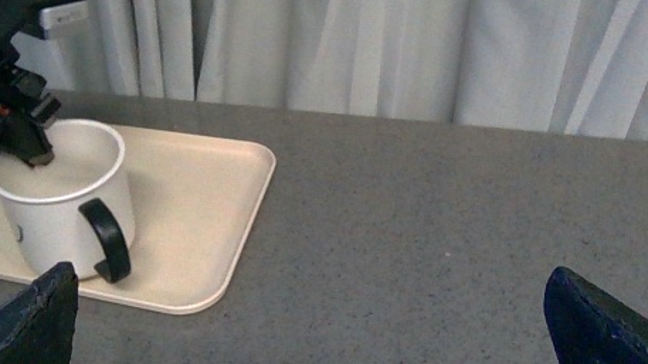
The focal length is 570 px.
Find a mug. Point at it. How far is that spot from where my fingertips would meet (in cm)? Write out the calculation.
Where the fingertips would meet: pixel (310, 282), depth ≈ 10.0 cm
Mug: pixel (68, 206), depth ≈ 37.9 cm
Forward = object depth − fingertip depth = 37.9 − 10.0 = 27.9 cm
Right of the fingertips ≈ -14.0 cm
Down from the fingertips ≈ 1.2 cm
Distance = √(forward² + right² + down²) = √(27.9² + (-14.0)² + 1.2²) = 31.2 cm
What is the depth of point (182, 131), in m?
0.633
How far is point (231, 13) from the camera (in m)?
0.632
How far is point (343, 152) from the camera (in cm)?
59.2
